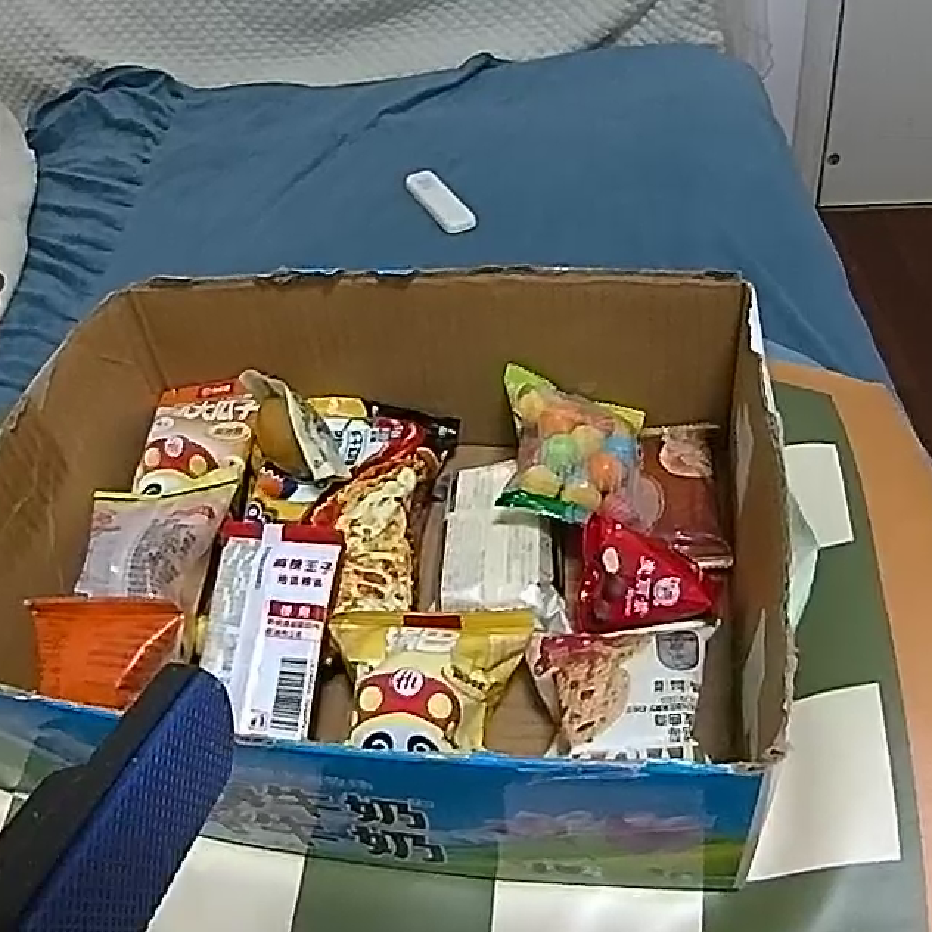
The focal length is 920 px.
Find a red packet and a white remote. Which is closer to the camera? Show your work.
Red packet: at (640, 574), depth ≈ 36.7 cm
White remote: at (441, 202), depth ≈ 124.2 cm
Comparison: 36.7 < 124.2
Closer to the camera: red packet
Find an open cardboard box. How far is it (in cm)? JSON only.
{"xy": [18, 474], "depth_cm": 35.8}
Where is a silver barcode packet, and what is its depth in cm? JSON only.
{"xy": [277, 642], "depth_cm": 35.0}
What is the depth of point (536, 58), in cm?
151.9
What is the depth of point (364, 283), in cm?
42.3
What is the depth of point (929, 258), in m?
1.849
